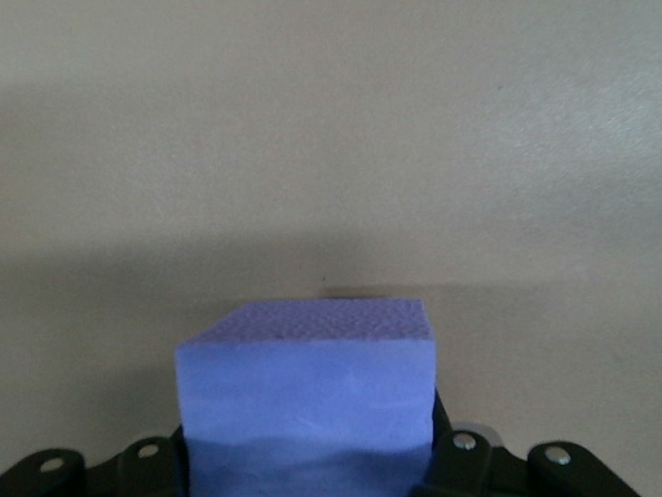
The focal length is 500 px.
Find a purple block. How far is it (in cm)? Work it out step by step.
Position in the image: (307, 397)
Edges: (181, 410), (431, 410)
Apparent size = 431 - 181 = 250 px
Actual size ~ 5.7 cm
Depth = focal length * actual size / apparent size = 500 * 5.7 / 250 = 11.4 cm
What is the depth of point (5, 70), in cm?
21.7
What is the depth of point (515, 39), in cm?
19.8
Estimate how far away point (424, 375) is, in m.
0.111
